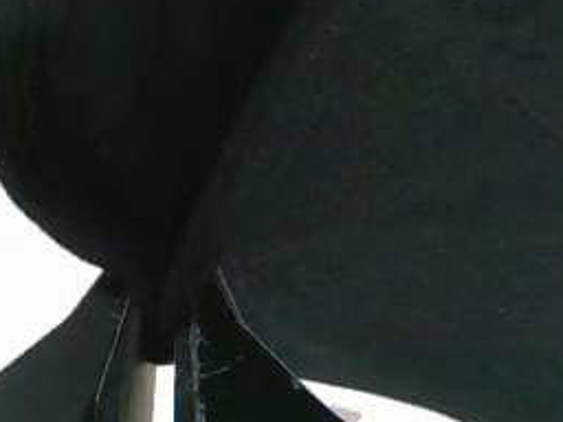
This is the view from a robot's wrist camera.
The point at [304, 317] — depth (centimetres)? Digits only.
23

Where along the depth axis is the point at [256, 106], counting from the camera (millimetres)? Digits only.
196

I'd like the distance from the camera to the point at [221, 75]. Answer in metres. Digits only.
0.19

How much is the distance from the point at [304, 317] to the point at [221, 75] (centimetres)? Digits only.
8

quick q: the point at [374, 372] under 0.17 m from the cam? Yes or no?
no

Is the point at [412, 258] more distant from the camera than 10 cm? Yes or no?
yes

